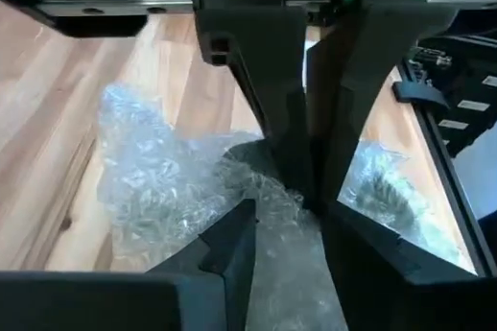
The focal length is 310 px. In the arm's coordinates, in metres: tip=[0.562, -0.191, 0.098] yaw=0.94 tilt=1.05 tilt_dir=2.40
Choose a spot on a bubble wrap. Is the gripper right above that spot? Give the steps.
Bubble wrap: pixel (193, 193)
Where the gripper would land: (274, 230)
Error right in the picture: about -0.032 m
Error up in the picture: about 0.019 m
Picture right, in the arm's axes = (cos(yaw), sin(yaw)) = (cos(0.94), sin(0.94)) = (0.590, 0.808)
Picture up, in the arm's axes = (-sin(yaw), cos(yaw)) = (-0.808, 0.590)
Move = error right * picture right + error up * picture up = -0.032 * (0.590, 0.808) + 0.019 * (-0.808, 0.590) = (-0.034, -0.015) m
Target = tip + move = (0.562, -0.191) + (-0.034, -0.015) = (0.528, -0.206) m
Distance to move = sqrt((-0.034)^2 + (-0.015)^2) = 0.037 m
Lined up (within 0.02 m)? 0.037 >= 0.02, so no
